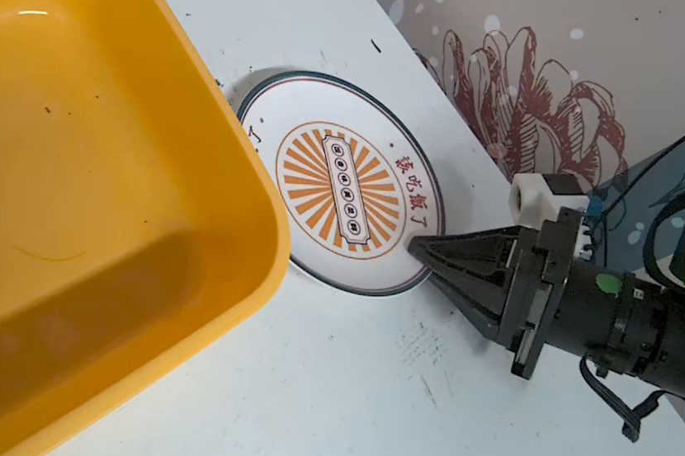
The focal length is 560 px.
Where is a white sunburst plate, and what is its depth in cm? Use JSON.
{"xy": [346, 160], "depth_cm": 45.3}
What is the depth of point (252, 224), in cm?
29.7
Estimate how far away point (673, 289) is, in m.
0.34
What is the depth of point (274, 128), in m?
0.43
